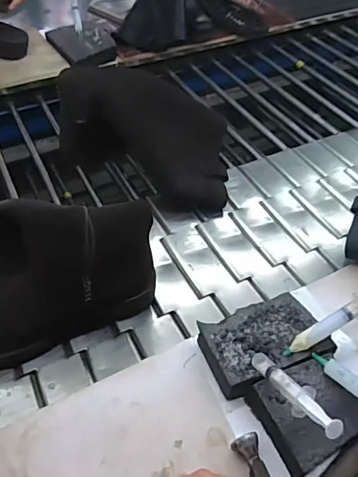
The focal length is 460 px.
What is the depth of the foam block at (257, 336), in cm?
50.7
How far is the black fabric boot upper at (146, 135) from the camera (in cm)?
74.8
